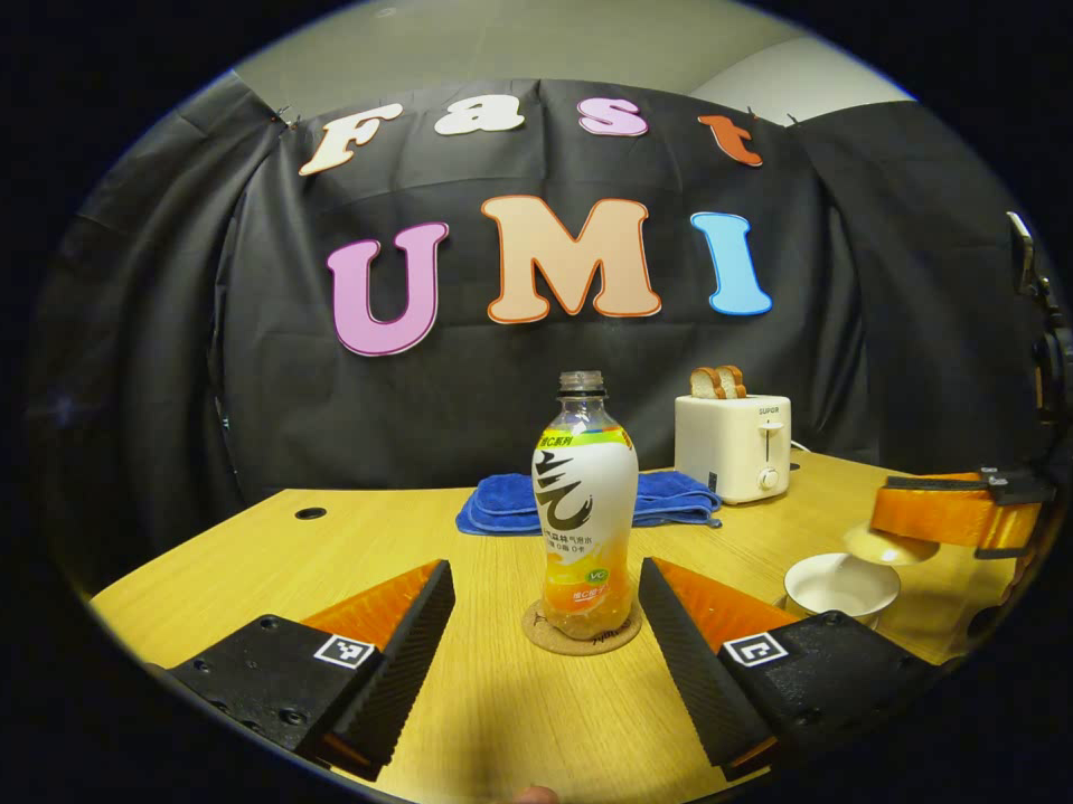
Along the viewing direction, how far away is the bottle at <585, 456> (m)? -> Roughly 0.176 m.
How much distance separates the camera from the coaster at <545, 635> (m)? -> Roughly 0.200 m.
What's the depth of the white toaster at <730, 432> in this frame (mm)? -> Roughly 413 mm.
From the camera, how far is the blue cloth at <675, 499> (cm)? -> Roughly 41.2 cm.
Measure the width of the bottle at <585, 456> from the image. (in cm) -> Roughly 5.2 cm.
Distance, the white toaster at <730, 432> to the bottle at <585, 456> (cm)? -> Roughly 32.2 cm.
